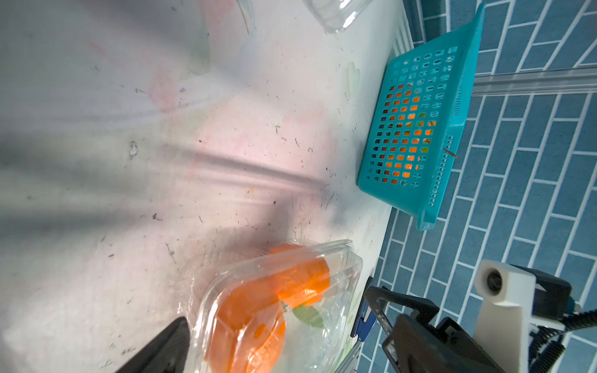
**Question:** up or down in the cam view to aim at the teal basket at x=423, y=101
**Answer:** up

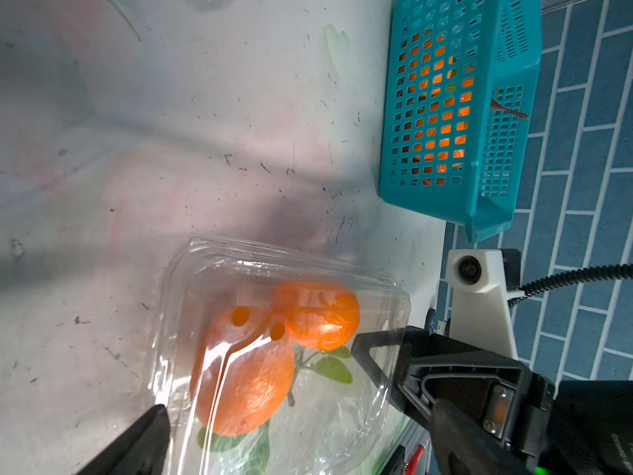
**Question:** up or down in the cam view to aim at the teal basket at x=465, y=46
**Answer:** up

